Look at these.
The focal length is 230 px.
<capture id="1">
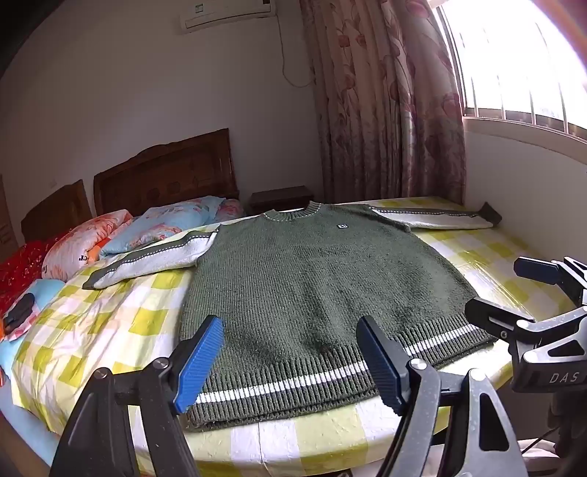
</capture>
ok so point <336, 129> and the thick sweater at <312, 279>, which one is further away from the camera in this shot point <336, 129>
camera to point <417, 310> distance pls 22.3 cm
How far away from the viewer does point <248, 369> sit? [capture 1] 19.8 cm
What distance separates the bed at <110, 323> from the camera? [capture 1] 25.4 cm
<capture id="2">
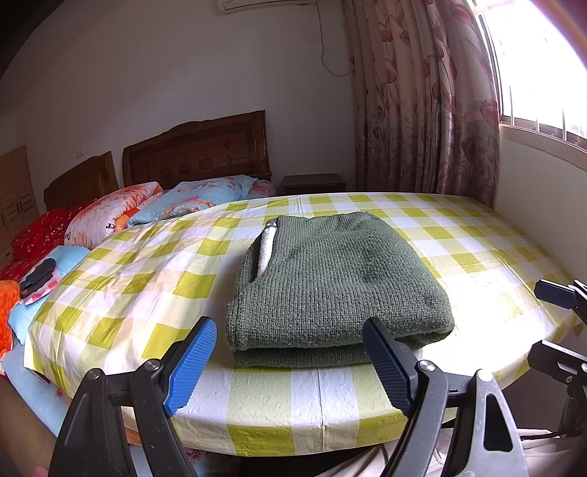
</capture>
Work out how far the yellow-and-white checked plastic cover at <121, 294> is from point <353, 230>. 37.0 cm
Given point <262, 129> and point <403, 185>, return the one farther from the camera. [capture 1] point <262, 129>
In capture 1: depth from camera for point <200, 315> 26.8 cm
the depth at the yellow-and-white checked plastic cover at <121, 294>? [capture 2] 28.7 cm
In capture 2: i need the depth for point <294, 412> 15.5 cm
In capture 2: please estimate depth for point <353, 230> 29.2 cm
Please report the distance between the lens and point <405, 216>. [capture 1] 47.9 cm
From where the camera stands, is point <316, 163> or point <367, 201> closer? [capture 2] point <367, 201>
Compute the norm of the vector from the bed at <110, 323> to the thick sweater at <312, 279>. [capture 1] 32.0 cm
